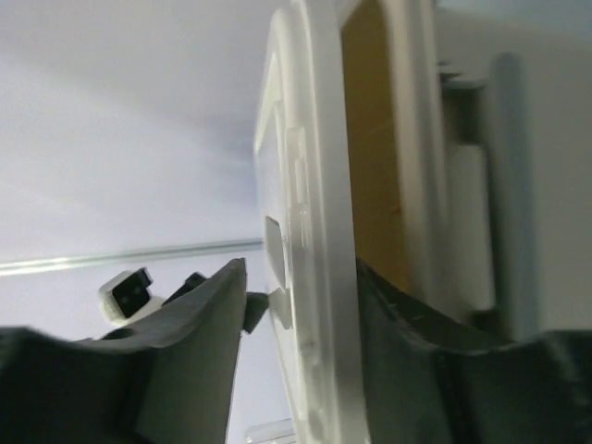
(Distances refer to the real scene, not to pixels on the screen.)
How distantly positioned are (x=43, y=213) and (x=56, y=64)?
16.42 inches

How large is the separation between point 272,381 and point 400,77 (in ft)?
3.375

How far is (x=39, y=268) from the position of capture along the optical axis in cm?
95.7

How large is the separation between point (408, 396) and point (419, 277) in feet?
0.194

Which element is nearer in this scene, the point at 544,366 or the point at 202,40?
the point at 544,366

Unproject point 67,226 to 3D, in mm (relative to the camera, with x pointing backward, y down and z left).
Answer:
(-724, 3, 471)

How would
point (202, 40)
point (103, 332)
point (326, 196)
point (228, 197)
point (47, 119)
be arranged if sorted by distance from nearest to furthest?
point (326, 196)
point (202, 40)
point (47, 119)
point (228, 197)
point (103, 332)

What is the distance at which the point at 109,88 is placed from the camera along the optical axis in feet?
1.200

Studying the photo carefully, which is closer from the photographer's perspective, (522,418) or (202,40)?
(522,418)

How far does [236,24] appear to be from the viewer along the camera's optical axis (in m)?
0.316

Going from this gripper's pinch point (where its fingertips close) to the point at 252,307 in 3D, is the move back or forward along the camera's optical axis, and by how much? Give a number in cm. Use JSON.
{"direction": "forward", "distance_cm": 23.9}

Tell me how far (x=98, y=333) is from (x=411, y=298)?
3.471 ft

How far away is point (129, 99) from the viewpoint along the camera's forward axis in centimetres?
38.8

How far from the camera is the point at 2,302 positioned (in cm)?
92.1

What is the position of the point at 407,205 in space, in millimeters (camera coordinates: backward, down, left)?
(-125, -7, -37)

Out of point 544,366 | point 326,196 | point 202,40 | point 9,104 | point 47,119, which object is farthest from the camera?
point 47,119

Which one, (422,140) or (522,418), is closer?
(522,418)

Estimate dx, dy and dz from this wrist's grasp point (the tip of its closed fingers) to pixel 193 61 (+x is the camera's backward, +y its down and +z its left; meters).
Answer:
(-0.201, -0.176, 0.103)

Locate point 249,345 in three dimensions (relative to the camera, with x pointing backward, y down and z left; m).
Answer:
(-1.031, 0.345, 0.146)

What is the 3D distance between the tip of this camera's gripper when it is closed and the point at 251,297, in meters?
0.250

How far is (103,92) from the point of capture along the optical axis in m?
0.370

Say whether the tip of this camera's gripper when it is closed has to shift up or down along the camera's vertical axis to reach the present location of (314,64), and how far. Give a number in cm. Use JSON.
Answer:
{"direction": "up", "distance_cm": 6.7}

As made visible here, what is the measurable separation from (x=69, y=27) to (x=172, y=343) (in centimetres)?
33.3

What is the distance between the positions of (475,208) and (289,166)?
7.1 centimetres

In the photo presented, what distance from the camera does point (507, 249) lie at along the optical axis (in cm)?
14.5

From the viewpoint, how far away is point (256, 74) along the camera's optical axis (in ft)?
1.263

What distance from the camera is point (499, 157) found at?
0.144 m
